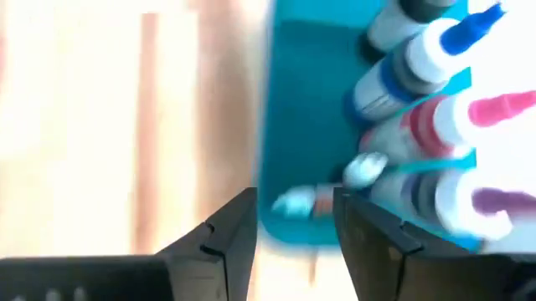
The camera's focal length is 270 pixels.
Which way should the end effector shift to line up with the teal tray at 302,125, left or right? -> right
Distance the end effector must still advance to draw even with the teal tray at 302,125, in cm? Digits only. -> 10.5
